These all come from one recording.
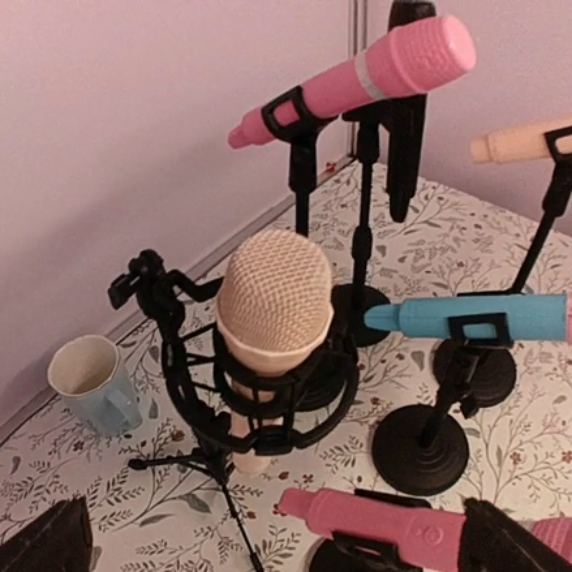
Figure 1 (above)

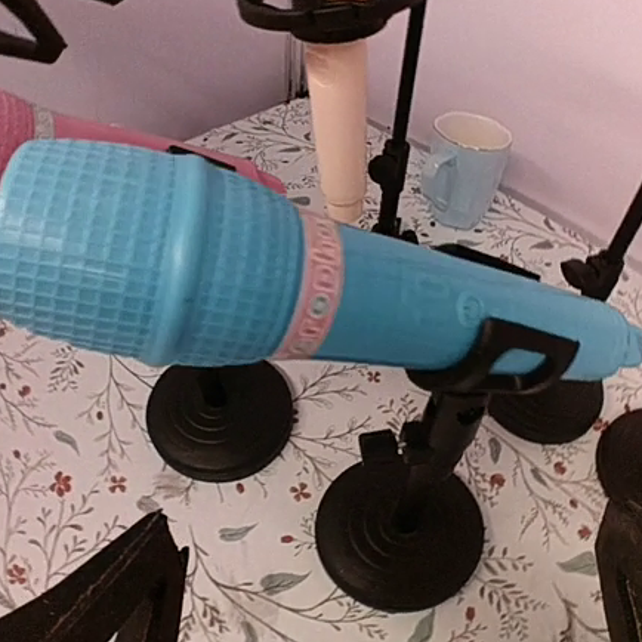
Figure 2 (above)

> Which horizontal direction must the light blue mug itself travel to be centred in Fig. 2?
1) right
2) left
2
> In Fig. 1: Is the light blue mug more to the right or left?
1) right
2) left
2
